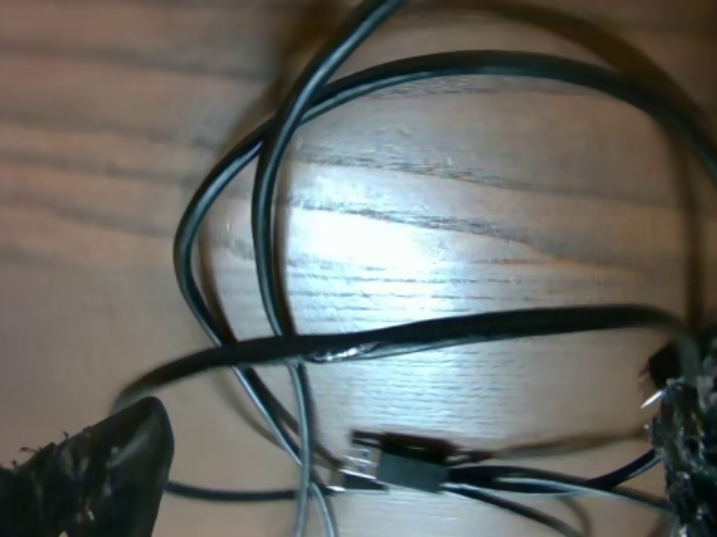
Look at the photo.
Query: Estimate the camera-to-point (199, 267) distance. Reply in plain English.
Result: It's roughly 15.2 centimeters from the lens.
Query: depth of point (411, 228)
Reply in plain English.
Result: 13.6 centimeters, roughly.
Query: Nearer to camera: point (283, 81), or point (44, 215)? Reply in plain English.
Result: Point (283, 81), by the look of it.
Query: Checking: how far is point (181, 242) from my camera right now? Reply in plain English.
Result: That's 14.7 centimeters.
